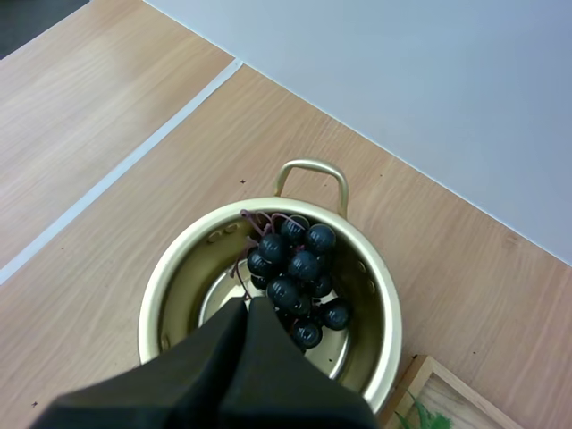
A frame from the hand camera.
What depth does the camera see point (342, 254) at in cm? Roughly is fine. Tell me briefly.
About 25 cm.
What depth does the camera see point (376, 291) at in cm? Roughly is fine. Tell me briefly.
About 23 cm.
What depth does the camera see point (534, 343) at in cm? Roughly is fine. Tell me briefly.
About 28 cm.
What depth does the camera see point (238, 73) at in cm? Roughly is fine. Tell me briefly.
About 39 cm.
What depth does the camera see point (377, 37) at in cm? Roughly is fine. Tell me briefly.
About 26 cm.
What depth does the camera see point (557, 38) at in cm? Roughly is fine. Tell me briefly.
About 18 cm.
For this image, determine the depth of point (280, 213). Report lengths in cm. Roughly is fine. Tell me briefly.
About 25 cm from the camera.
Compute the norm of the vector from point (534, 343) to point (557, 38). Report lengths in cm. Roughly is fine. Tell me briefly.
Around 23 cm, point to point.
